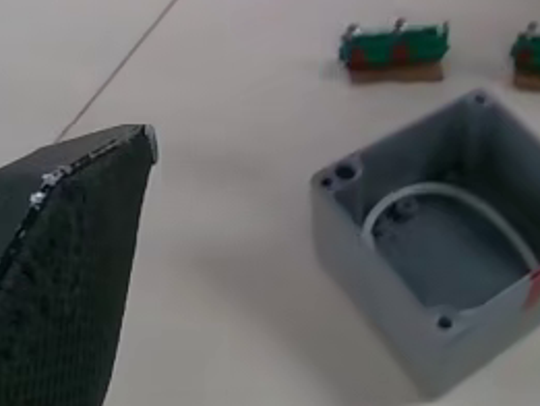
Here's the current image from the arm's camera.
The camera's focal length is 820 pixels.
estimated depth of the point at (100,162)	0.086 m.
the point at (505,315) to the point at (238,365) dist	0.088 m.
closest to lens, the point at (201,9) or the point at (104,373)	The point at (104,373).
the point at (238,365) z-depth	0.280 m.
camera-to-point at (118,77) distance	0.365 m.
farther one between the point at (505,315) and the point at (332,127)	The point at (332,127).
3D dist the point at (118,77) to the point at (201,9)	0.056 m.
